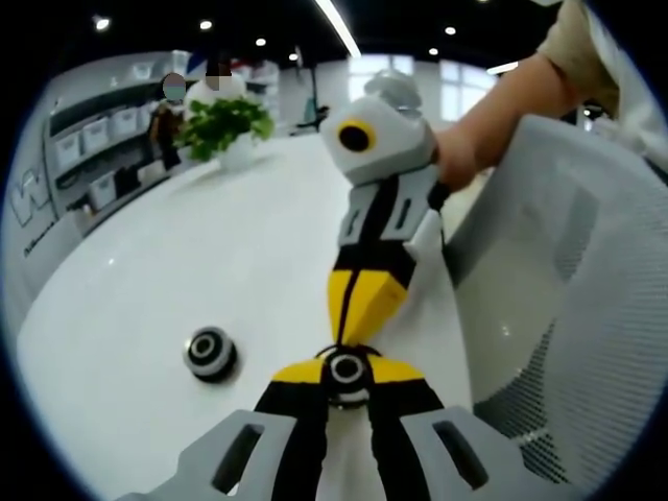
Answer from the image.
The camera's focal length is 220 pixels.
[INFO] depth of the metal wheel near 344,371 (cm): 11.6
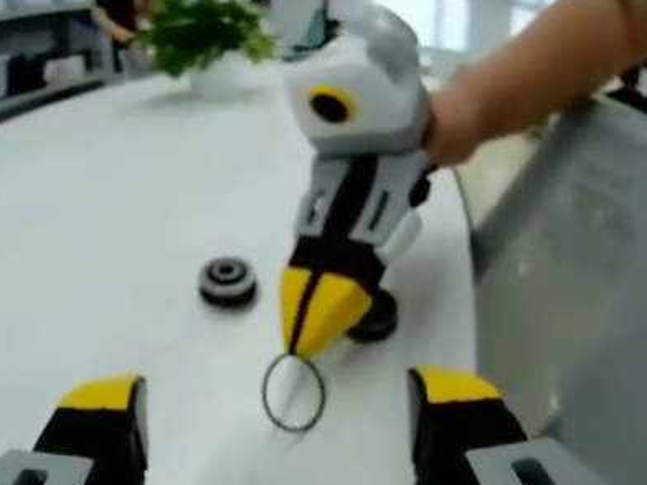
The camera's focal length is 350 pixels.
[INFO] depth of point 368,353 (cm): 21.9
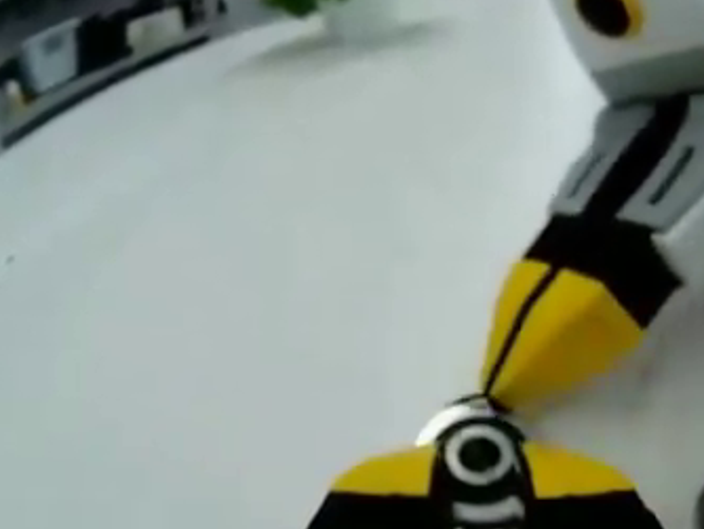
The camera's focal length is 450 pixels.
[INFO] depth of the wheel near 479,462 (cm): 11.7
